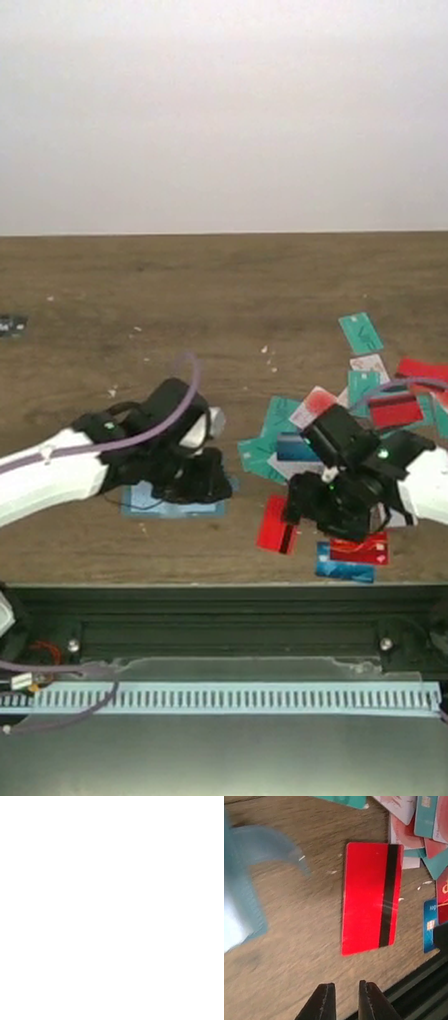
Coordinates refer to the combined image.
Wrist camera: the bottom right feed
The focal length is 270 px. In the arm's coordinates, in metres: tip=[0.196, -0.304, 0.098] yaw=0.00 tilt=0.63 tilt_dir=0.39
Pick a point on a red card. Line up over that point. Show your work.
Red card: pixel (371, 899)
Spot straight below the gripper: (266, 931)
Offset right in the image ~ 0.082 m
Offset up in the image ~ 0.011 m
Image right, in the arm's axes = (cos(yaw), sin(yaw)) = (cos(0.00), sin(0.00)) = (1.000, 0.000)
Image up, in the arm's axes = (-sin(yaw), cos(yaw)) = (0.000, 1.000)
Move = offset right * image right + offset up * image up = 0.082 * (1.000, 0.000) + 0.011 * (0.000, 1.000) = (0.082, 0.011) m
Target = tip + move = (0.196, -0.304) + (0.082, 0.011) = (0.278, -0.293) m
Length of the move = sqrt(0.082**2 + 0.011**2) = 0.083 m
Lined up before the move (within 0.02 m)? 0.083 >= 0.02, so no
